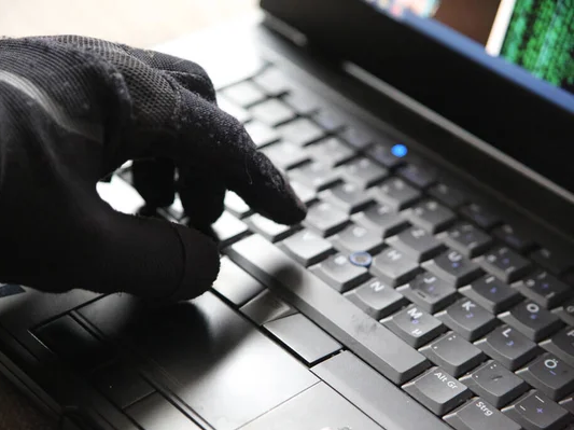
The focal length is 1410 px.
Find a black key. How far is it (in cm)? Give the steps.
Pixel: (330, 309)
Opposite edges: (237, 243), (416, 374)
Size in pixels = √((416 - 237)² + (374 - 243)²) = 222 px
Actual size ≈ 8.0 cm
Depth = focal length × actual size / size in pixels = 1410 × 8.0 / 222 = 50.8 cm
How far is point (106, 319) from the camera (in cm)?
49.3
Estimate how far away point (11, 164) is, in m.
0.43
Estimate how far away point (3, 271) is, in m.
0.45
